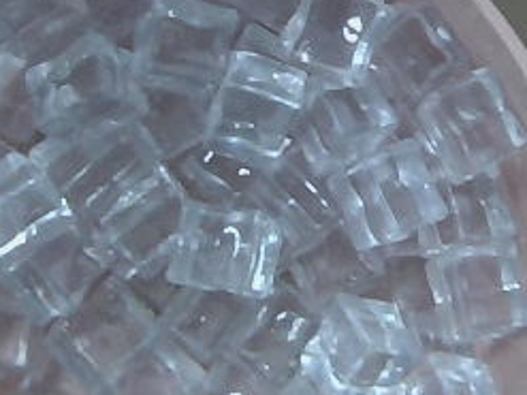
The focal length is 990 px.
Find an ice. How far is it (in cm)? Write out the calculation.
Position in the image: (214, 229)
Edge pixels: (174, 241), (281, 258)
Span in the image = √((281 − 174)² + (258 − 241)²) = 108 px
True span ≈ 3.1 cm
Distance from the camera = focal length × true span / span in the image = 990 × 3.1 / 108 = 28.4 cm
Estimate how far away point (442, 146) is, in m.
0.268
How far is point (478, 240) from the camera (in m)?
0.268
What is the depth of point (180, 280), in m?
0.277
